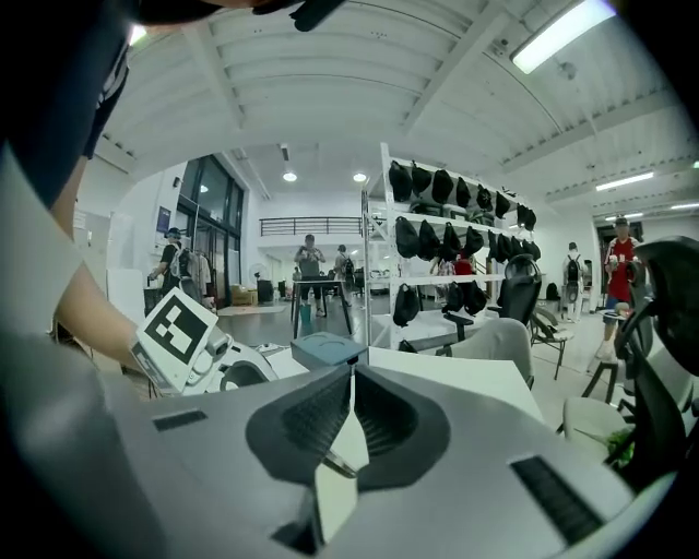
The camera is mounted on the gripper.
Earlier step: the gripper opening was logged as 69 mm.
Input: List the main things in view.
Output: Gripper, black-and-white marker, blue-green box, white table, shelf, black bags, chairs, people, ceiling lights
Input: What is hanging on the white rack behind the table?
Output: Rows of black bags are hanging there.
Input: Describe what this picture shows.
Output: A wide fisheye view of a bright white indoor workspace, with a gripper in the foreground, a white shelf of hanging black bags, chairs, and several people standing around.
Input: Which is nearest the camera out of the teal box @ column 328, row 349 and point column 439, row 170?
Output: The teal box @ column 328, row 349
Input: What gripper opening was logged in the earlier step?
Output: The logged gripper opening was 69 mm.
Input: depth of point column 238, row 227
In feet, please. A rough figure will do.
Output: About 17 feet
Input: camera to point column 328, row 200 distance pls
In feet, please. A rough figure will do.
Output: About 20 feet
Input: How far is it from the teal box @ column 328, row 349 over to point column 399, row 132 (feet)? A rough figure will do.
Output: About 8 feet
